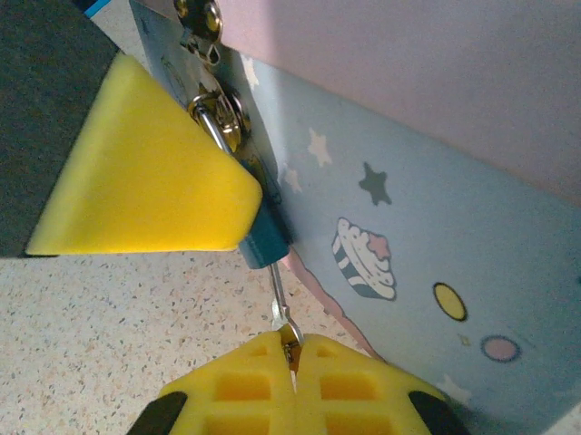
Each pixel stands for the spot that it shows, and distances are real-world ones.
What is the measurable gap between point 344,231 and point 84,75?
5.0 centimetres

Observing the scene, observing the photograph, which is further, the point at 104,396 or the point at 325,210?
the point at 104,396

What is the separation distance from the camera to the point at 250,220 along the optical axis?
8.3 centimetres

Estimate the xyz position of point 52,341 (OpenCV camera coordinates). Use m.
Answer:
(-0.149, 0.075, 0.218)

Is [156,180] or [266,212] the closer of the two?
[156,180]

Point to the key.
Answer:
[280, 299]

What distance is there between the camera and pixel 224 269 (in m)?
0.19

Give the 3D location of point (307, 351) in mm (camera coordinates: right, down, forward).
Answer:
(3, 29, 79)

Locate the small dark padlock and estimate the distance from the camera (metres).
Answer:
(263, 243), 0.089 metres

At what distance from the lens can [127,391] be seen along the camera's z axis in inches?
7.10

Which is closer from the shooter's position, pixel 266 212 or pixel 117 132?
pixel 117 132

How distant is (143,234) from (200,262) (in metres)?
0.14

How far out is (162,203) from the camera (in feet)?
0.21

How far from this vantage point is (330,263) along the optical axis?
80 mm

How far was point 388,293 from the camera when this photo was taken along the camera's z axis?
0.215 ft

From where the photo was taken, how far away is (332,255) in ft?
0.25

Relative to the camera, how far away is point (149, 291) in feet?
0.68

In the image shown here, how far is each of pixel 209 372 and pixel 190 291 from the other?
13.2cm

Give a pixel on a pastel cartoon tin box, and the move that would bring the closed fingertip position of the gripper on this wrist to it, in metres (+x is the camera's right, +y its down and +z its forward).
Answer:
(436,227), offset (0.018, -0.034, -0.044)

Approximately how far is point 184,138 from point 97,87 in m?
0.02
